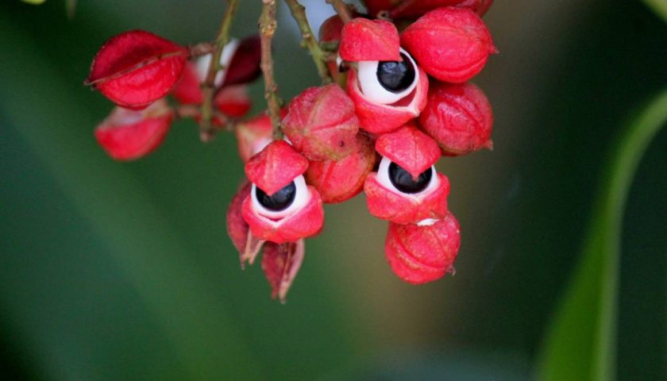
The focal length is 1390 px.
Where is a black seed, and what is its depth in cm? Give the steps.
Position in the image: (407, 179)
Opposite edges: (389, 175), (429, 182)
Apparent size = √((429 - 389)² + (182 - 175)²) = 41 px
True size ≈ 1.1 cm
Distance = focal length × true size / apparent size = 1390 × 1.1 / 41 = 37.3 cm
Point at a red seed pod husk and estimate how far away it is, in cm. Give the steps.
Position in the image: (136, 68)
Opposite edges: (86, 81), (187, 55)
Apparent size = √((187 - 86)² + (81 - 55)²) = 104 px
True size ≈ 2.8 cm
Distance = focal length × true size / apparent size = 1390 × 2.8 / 104 = 37.4 cm
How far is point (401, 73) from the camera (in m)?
0.359
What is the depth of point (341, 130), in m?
0.352
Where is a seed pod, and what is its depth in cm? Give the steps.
Position in the image: (281, 196)
Opposite edges: (269, 144), (291, 241)
Apparent size = √((291 - 269)² + (241 - 144)²) = 99 px
True size ≈ 2.6 cm
Distance = focal length × true size / apparent size = 1390 × 2.6 / 99 = 36.5 cm
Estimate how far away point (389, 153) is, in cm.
35.7
